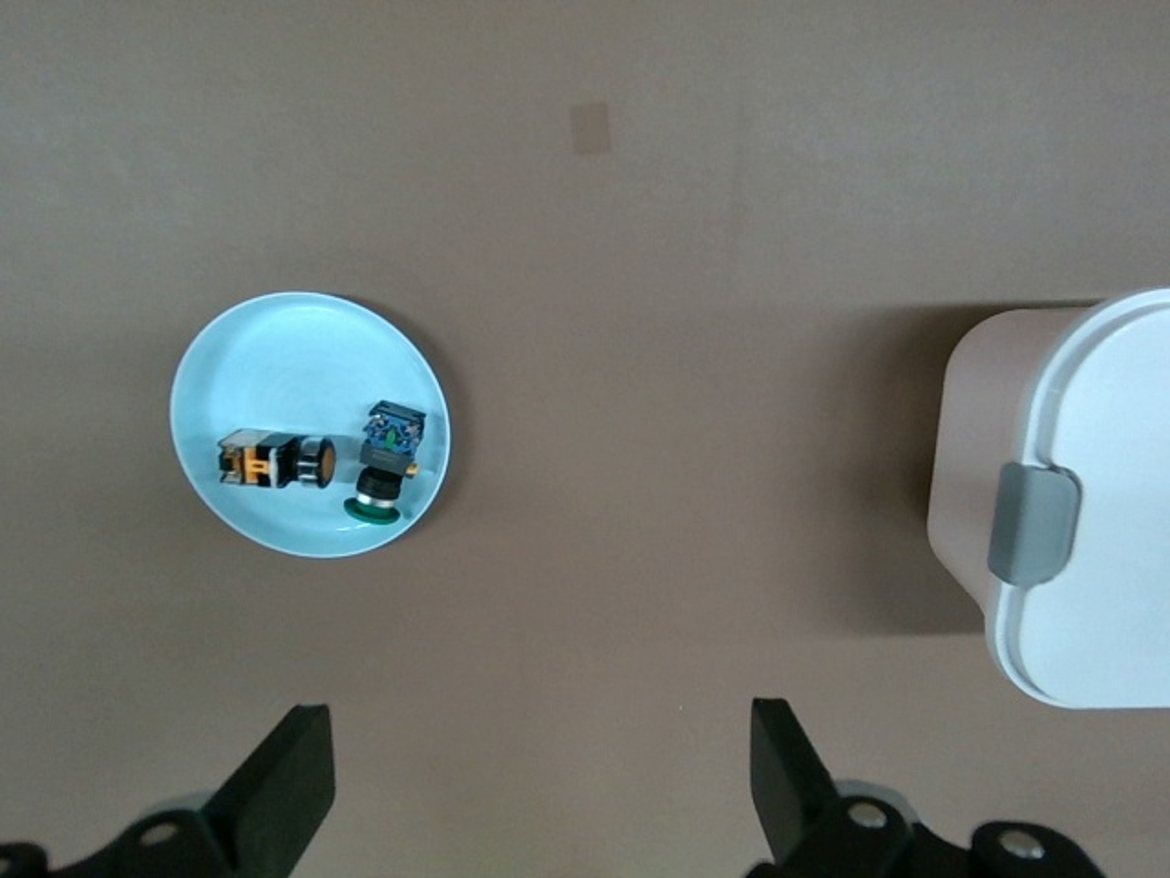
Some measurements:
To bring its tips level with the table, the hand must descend 34.1 cm.
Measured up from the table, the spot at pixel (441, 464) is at 1.6 cm.
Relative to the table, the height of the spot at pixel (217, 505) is 1.8 cm.
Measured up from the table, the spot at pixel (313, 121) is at 0.0 cm.
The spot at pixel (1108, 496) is 15.6 cm above the table.
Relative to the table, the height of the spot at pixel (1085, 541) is 15.6 cm.
